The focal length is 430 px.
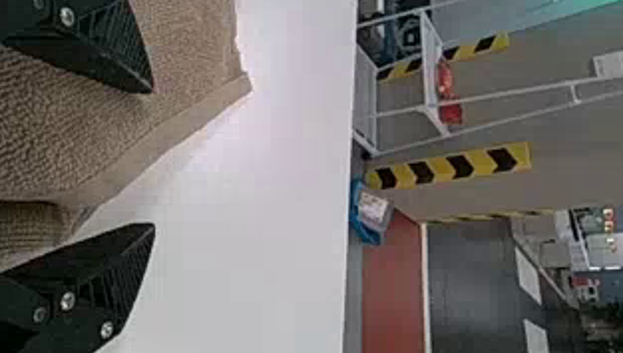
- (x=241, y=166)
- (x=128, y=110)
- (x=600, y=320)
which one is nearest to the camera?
(x=128, y=110)

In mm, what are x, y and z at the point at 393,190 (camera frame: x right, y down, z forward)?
(434, 72, 2318)

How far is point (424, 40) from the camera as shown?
200.8cm

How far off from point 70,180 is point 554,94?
213.7 centimetres

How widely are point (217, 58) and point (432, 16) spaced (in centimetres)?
241.8

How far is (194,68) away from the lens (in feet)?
0.793

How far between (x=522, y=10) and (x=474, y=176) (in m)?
0.874

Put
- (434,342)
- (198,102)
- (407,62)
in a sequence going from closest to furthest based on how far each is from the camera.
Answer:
(198,102) → (407,62) → (434,342)

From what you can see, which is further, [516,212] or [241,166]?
[516,212]

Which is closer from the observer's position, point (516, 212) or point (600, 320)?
point (516, 212)

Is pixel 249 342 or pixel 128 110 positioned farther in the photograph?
pixel 249 342

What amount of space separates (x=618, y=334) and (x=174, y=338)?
13793 millimetres

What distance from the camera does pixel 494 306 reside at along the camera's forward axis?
14.590 feet

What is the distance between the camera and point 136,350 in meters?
0.210

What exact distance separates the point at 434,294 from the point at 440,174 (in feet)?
4.067

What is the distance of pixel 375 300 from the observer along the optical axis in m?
2.231

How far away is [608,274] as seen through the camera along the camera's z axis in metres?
11.340

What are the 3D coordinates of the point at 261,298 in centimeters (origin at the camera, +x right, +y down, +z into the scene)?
(-3.3, 8.0, 29.0)

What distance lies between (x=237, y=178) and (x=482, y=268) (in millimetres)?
4455

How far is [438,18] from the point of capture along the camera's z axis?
2375 millimetres

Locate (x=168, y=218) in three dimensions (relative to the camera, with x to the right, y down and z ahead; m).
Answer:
(-0.079, 0.023, 0.237)

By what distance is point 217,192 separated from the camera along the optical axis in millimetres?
271

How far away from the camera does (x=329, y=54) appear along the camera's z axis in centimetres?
41.8
